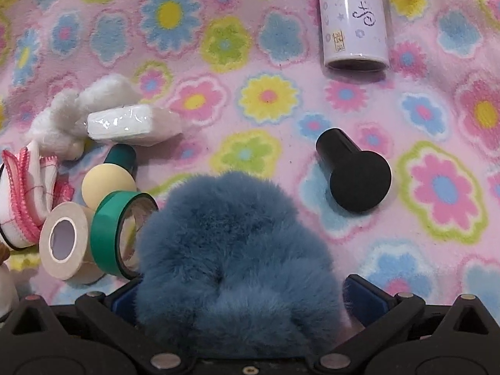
Q: Width of the black round-headed knob greater than 6 cm? True or false?
A: false
Q: Which of the two, the lilac bottle or the blue fluffy toy, is further from the camera?
A: the lilac bottle
Q: Tell me the distance between the flowered blanket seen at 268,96 and the beige tape roll seen at 65,241. [centimetres] A rough figure will do.
A: about 20 cm
